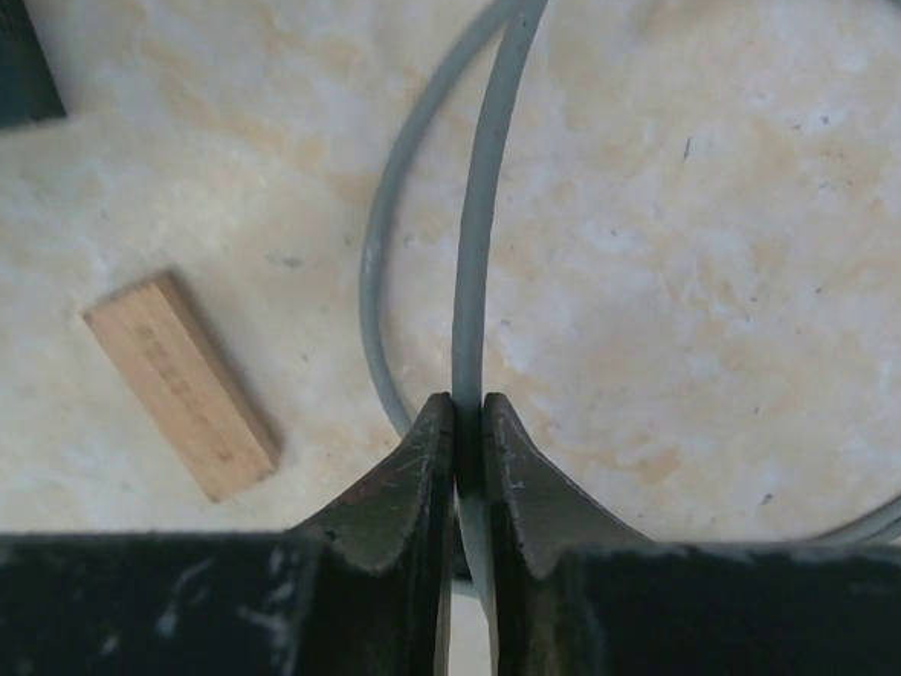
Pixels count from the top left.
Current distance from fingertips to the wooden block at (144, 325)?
115 mm
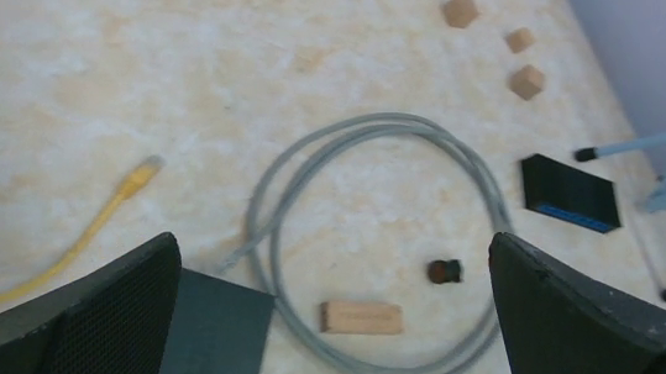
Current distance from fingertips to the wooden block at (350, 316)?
328 mm
